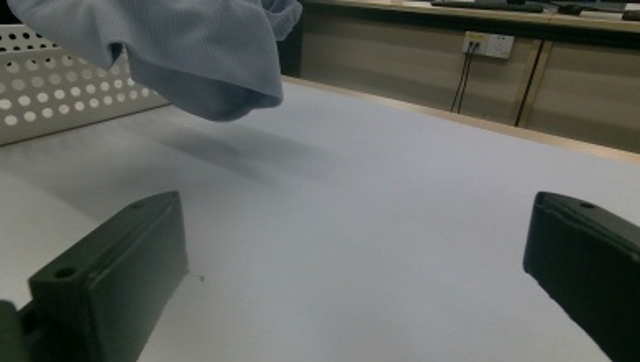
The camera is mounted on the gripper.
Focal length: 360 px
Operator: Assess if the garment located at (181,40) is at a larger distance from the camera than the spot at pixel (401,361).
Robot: Yep.
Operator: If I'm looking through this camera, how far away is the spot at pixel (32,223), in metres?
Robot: 0.238 m.
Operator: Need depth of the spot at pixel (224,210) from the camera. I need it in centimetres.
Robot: 25.8 cm.
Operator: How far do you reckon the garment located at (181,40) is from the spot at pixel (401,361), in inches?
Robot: 8.7 in.
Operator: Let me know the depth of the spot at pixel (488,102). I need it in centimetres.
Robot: 139.2 cm.
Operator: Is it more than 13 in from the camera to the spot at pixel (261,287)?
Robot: Nope.
